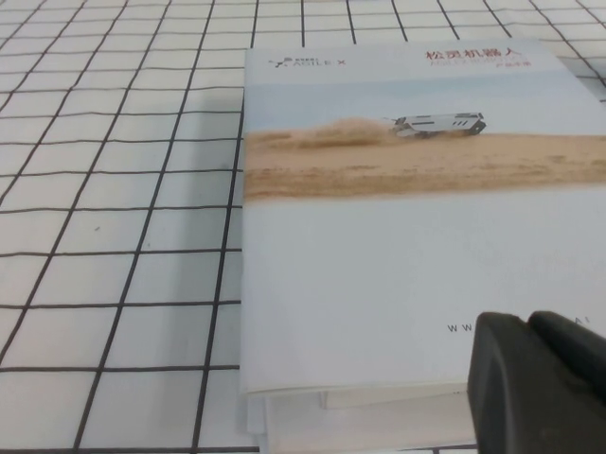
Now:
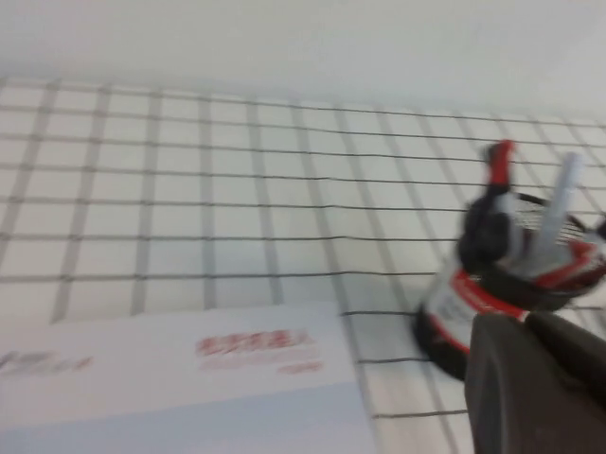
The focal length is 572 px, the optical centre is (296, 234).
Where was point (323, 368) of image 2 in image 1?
[532, 64]
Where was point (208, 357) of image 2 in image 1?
[434, 60]
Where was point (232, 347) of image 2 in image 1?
[452, 56]
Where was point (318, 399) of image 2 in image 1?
[531, 77]
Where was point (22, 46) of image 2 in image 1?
out of view
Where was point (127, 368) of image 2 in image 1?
[371, 65]
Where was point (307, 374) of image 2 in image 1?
[519, 66]
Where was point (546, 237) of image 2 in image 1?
out of view
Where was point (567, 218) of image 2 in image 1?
out of view
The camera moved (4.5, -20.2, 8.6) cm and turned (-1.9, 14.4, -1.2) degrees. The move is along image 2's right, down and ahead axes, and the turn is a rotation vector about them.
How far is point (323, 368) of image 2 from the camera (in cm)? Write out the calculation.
Match in image 1: (532, 64)
Lens distortion: small
With the camera's turn undone = (532, 64) rotated by (1.9, -14.4, 1.2) degrees = (381, 59)
Disparity in y = 59 - 368 = -309 px
Pixels from centre = 59 - 234 = -175 px
Depth = (focal length * move down - pixels from centre * move ahead) / disparity = (572 * (-20.2) - (-175) * 8.6) / (-309) = (-11554.4 - (-1505)) / (-309) = -10049.4 / (-309) = 32.5 cm
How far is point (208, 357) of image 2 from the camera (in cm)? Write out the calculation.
Match in image 1: (434, 60)
Lens distortion: small
With the camera's turn undone = (434, 60) rotated by (1.9, -14.4, 1.2) degrees = (292, 46)
Disparity in y = 46 - 357 = -311 px
Pixels from centre = 46 - 234 = -188 px
Depth = (focal length * move down - pixels from centre * move ahead) / disparity = (572 * (-20.2) - (-188) * 8.6) / (-311) = (-11554.4 - (-1616.8)) / (-311) = -9937.6 / (-311) = 32.0 cm
